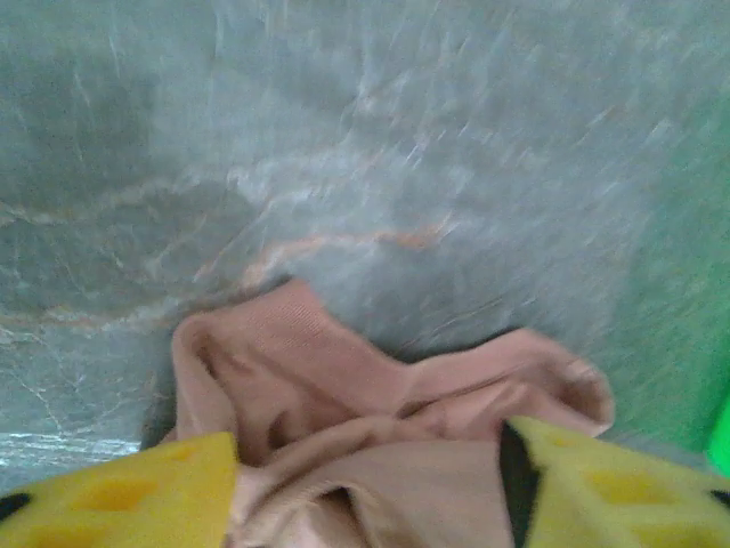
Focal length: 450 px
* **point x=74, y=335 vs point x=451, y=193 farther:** point x=451, y=193
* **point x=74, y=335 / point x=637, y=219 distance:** 27 centimeters
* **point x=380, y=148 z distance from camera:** 16 centimeters
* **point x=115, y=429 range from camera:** 14 centimeters
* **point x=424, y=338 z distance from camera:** 19 centimeters
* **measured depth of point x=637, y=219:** 25 centimeters
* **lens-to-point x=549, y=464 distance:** 7 centimeters
